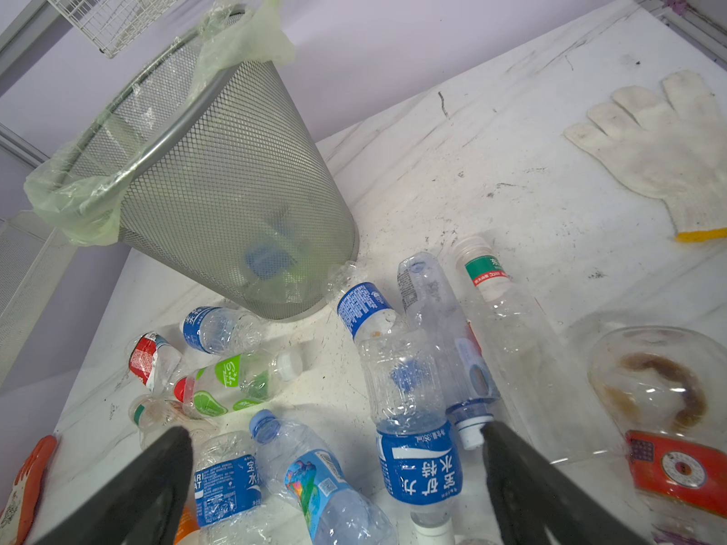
To avoid crossing, the arm entering from the image's left edge should take which object, the white glove or the blue-labelled bottle @ x=421, y=468?
Answer: The blue-labelled bottle.
If the photo is trimmed a little at a time from the bottom, which of the white glove or the blue-labelled bottle @ x=421, y=468 gets cut off first?
Answer: The blue-labelled bottle.
From the camera's view, the blue-labelled bottle @ x=421, y=468 is on which side of the white glove: right or left?
Answer: Left.
Going from the top of the image toward the bottom, which do you get to later: the blue-labelled bottle @ x=421, y=468 or the white glove?
Answer: The blue-labelled bottle.
